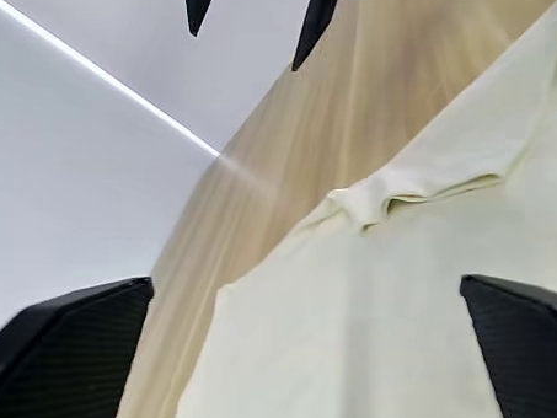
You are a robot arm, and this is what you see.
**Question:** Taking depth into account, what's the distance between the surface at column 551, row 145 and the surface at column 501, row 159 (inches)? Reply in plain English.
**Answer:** The real-world distance between the surface at column 551, row 145 and the surface at column 501, row 159 is approximately 1 in.

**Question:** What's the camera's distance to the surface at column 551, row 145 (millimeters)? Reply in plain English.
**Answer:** Relative to the camera, the surface at column 551, row 145 sits at a depth of 196 mm.

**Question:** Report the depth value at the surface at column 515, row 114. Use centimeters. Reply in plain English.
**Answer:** The depth of the surface at column 515, row 114 is 23 cm.

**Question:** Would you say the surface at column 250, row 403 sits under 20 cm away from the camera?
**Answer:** No

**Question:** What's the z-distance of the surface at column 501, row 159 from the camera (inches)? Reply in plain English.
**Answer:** Relative to the camera, the surface at column 501, row 159 sits at a depth of 8 in.

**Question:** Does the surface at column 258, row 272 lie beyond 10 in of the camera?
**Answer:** Yes

